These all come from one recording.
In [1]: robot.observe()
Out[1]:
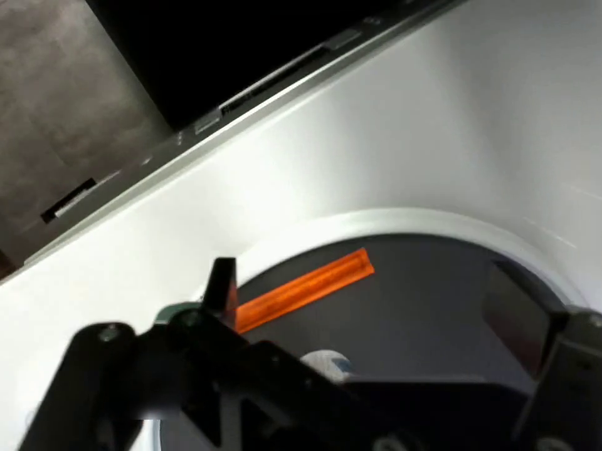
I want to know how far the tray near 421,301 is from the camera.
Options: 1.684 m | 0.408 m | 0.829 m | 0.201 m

0.408 m

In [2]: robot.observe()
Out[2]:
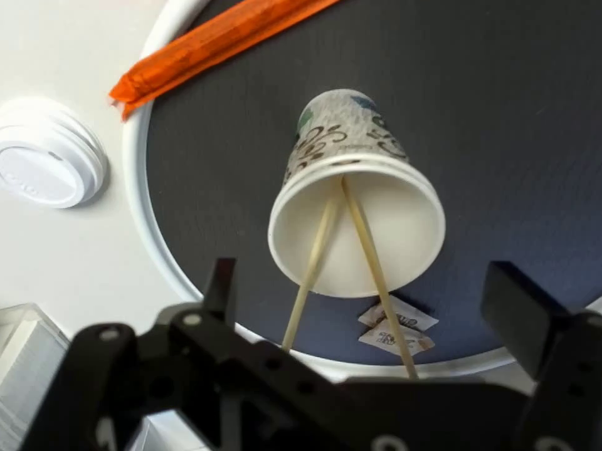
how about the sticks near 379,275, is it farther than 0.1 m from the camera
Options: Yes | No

Yes

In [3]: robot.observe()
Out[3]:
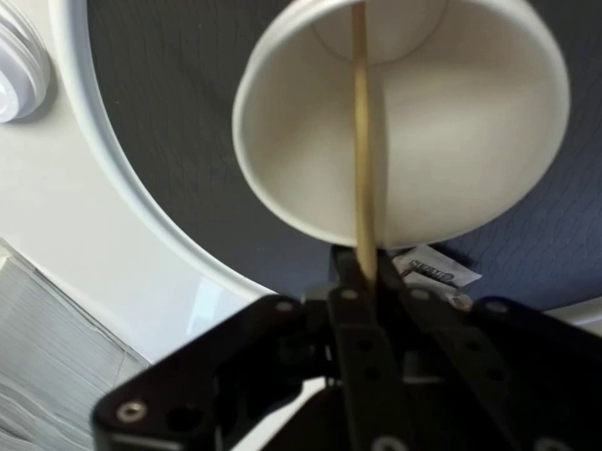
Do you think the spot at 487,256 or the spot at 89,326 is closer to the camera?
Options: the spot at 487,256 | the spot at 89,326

the spot at 487,256

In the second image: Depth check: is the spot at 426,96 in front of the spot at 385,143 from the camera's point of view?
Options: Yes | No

No

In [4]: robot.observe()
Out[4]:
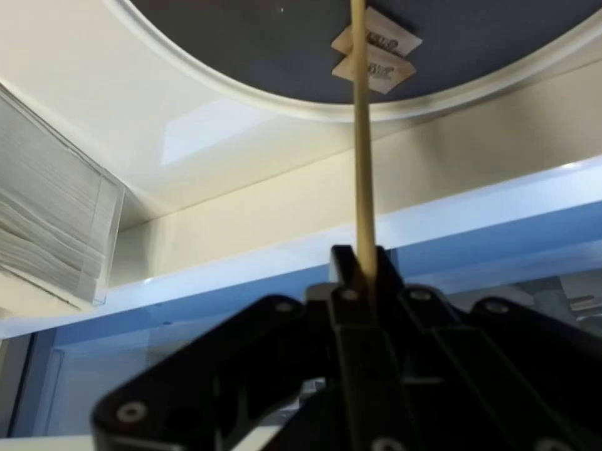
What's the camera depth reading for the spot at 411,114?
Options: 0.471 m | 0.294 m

0.471 m

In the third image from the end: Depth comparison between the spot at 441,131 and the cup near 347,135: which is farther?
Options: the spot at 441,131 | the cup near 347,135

the spot at 441,131

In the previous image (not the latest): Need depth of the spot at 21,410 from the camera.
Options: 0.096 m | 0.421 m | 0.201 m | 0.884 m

0.421 m

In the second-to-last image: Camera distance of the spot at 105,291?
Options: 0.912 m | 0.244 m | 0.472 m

0.472 m

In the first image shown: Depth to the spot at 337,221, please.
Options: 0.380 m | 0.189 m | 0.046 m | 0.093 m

0.380 m

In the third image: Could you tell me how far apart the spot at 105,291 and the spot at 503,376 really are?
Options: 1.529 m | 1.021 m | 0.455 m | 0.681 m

0.455 m

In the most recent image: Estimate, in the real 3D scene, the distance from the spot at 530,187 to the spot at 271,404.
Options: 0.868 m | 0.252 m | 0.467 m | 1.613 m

0.467 m

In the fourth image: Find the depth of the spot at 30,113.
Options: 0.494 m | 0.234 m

0.494 m

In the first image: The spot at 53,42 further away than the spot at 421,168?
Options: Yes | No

Yes

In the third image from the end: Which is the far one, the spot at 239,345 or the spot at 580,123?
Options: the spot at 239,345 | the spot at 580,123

the spot at 580,123

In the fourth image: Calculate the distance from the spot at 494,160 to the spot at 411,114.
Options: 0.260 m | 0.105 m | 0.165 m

0.105 m

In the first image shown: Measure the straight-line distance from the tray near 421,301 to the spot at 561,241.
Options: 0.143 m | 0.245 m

0.143 m

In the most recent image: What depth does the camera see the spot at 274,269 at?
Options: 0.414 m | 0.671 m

0.671 m

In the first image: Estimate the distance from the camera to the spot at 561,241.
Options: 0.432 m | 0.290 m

0.432 m

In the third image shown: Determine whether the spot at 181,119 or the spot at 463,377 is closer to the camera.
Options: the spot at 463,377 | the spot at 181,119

the spot at 463,377

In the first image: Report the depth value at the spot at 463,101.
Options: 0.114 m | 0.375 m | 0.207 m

0.375 m

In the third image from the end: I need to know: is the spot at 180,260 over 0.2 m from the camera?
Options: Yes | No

Yes

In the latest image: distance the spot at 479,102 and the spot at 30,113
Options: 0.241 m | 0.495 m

0.495 m

